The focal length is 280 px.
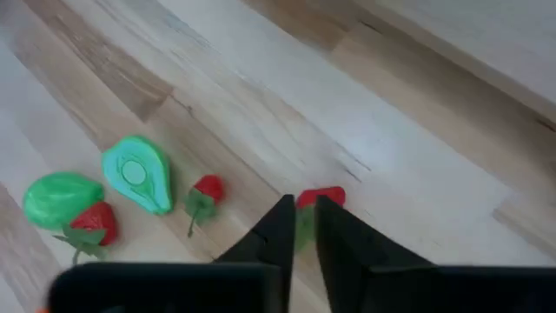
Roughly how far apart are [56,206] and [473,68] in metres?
0.30

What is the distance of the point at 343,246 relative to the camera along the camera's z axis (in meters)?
0.07

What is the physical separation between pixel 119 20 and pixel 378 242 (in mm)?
301

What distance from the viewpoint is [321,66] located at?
213 millimetres

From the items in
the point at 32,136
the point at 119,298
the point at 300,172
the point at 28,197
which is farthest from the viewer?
the point at 32,136

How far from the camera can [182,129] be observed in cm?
23.0

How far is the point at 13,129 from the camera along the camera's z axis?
26.9 cm

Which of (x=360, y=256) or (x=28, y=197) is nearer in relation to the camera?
(x=360, y=256)

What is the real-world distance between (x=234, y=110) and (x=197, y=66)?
0.176ft

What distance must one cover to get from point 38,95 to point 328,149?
0.918 feet

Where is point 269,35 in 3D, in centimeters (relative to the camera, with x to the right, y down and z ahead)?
(-0.7, -9.9, 22.7)

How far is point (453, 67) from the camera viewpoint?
19.3 cm

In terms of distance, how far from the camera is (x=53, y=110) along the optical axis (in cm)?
26.3

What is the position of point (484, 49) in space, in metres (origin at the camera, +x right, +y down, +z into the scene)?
(0.107, -0.057, 0.147)

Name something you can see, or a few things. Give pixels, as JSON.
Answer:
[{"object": "red strawberry", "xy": [334, 193]}]

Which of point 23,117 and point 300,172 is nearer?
point 300,172

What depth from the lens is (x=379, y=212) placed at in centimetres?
18.7

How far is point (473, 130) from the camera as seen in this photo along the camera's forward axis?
0.18m
